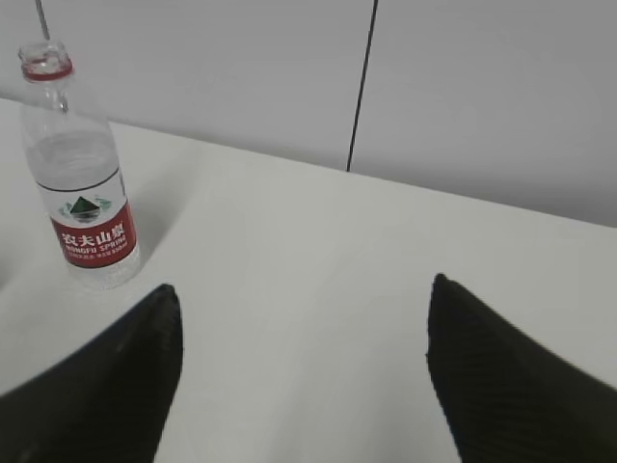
Give the straight-line distance between the bottle at (86, 203) and the tool tip. No need to be exact.
around 0.31 m

